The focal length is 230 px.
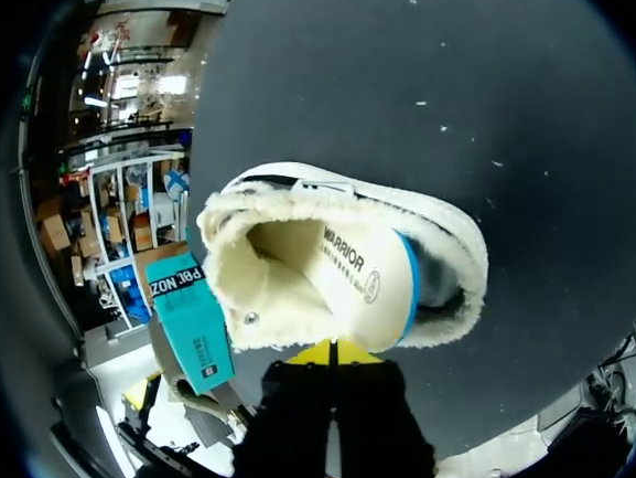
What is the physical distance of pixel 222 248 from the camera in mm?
111

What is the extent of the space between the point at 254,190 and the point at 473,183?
15.2 cm

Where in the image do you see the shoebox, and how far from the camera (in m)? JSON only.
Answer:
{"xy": [189, 316], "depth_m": 0.406}

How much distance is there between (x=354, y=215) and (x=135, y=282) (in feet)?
10.738

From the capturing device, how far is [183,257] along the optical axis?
21.61 inches

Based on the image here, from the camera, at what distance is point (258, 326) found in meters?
0.137

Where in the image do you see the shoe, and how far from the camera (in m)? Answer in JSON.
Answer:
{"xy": [337, 267], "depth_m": 0.131}

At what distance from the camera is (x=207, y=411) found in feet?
4.721

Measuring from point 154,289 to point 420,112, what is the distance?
56.3cm

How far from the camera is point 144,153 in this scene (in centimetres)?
186.2

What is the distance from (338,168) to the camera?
179 mm

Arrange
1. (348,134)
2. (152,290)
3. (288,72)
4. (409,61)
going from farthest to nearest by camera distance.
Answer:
(152,290), (288,72), (348,134), (409,61)

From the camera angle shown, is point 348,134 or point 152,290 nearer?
point 348,134

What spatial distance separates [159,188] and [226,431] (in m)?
2.948

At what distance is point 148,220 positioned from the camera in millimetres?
2226

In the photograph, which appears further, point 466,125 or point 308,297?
point 308,297

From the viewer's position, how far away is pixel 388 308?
0.096 metres

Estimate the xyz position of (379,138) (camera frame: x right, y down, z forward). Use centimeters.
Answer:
(4.2, -7.1, 14.8)

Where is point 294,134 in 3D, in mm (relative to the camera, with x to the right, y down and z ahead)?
(-23, -101, 207)
